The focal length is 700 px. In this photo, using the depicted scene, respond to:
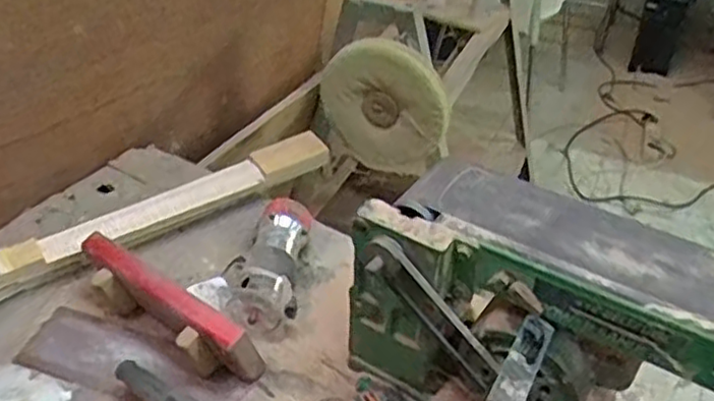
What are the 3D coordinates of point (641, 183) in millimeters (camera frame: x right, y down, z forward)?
(941, -56, 2320)

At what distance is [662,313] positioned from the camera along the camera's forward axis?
0.61 metres

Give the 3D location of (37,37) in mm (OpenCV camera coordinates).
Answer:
(-442, -225, 968)

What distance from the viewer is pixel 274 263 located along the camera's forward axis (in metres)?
0.95

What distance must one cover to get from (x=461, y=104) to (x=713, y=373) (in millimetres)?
1978

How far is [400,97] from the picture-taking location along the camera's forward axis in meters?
1.33

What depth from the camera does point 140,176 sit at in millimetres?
1213

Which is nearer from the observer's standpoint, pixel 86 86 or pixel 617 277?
pixel 617 277

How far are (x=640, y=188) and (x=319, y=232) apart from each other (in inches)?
62.94

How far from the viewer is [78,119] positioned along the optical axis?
1.13 metres

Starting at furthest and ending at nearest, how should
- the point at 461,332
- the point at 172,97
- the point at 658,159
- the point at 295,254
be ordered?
1. the point at 658,159
2. the point at 172,97
3. the point at 295,254
4. the point at 461,332

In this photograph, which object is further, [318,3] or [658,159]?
[658,159]

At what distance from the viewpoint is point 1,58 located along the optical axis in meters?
0.94

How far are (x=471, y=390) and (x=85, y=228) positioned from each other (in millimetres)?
585

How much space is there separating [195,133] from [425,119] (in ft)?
1.58

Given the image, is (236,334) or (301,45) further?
(301,45)

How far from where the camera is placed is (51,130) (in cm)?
108.2

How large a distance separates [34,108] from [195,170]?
29.0 cm

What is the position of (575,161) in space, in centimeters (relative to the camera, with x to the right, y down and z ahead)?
(73.9, -13.3, 237.5)

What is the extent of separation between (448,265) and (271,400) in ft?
0.98

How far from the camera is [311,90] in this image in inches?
59.04

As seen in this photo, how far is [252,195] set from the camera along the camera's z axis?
1.15 m

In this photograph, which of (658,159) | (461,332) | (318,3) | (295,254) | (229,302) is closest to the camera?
(461,332)
